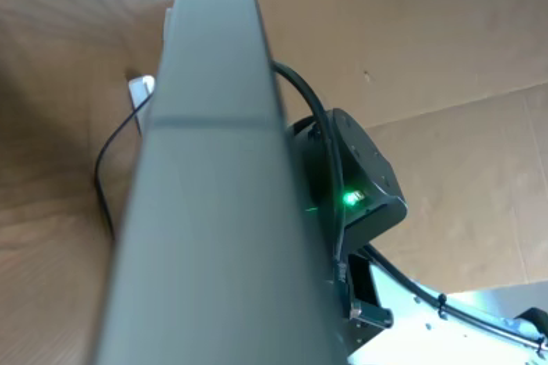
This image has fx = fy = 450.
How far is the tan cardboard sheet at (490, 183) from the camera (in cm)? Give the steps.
Physical size ≈ 40.2 cm
Edges: (474, 102), (510, 283)
Apparent size = √((510 − 474)² + (283 − 102)²) = 185 px
Distance = focal length × physical size / apparent size = 450 × 40.2 / 185 = 97.8 cm
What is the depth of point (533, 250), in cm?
95.4
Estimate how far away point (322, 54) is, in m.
1.008
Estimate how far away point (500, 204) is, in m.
0.960
